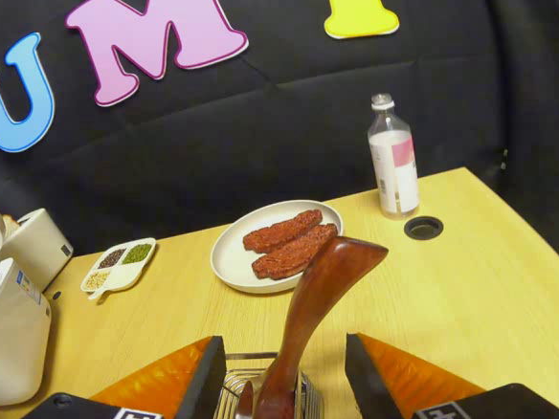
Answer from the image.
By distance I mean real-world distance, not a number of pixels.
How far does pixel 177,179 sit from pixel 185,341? The distance is about 17.0 inches.
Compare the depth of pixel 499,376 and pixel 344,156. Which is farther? My answer is pixel 344,156.
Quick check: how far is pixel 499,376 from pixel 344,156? Roughly 21.4 inches.
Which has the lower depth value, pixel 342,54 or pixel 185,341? The closer one is pixel 185,341.
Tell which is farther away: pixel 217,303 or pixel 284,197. That would be pixel 284,197.
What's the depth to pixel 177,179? Close to 26.0 inches.
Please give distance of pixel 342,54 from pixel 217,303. My estimate is 21.4 inches.
